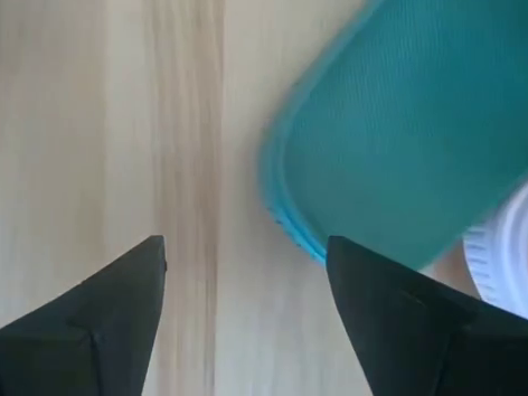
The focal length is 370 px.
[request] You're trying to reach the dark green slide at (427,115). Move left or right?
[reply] right
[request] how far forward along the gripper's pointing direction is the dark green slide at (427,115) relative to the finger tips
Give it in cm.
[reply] 4.5
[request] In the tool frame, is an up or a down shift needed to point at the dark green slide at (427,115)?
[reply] up
